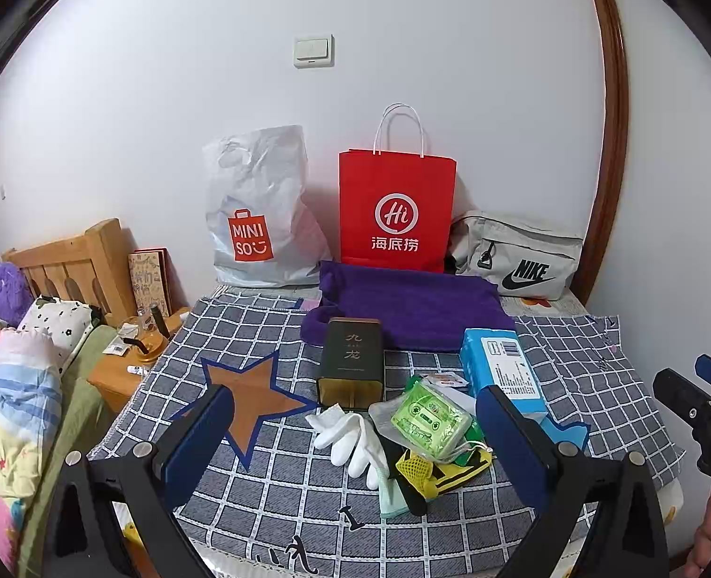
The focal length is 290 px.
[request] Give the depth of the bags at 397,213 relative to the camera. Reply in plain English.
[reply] The camera sees the bags at 397,213 at a depth of 56.0 centimetres.
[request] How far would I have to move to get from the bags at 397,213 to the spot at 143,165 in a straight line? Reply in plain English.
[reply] A straight line from the bags at 397,213 to the spot at 143,165 would be 73.2 centimetres long.
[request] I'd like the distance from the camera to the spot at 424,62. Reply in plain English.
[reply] The distance between the lens and the spot at 424,62 is 49.4 centimetres.
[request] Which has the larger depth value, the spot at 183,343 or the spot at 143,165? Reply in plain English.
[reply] Checking the spot at 183,343 against the spot at 143,165, the farther from the camera turns out to be the spot at 143,165.
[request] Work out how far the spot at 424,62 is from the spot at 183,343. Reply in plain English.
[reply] The spot at 424,62 and the spot at 183,343 sit about 75.9 centimetres from each other.
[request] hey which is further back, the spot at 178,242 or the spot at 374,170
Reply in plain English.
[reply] Given the spot at 178,242 and the spot at 374,170, the farther one from the lens is the spot at 178,242.
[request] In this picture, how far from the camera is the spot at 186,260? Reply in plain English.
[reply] The image puts the spot at 186,260 at a depth of 77.1 centimetres.
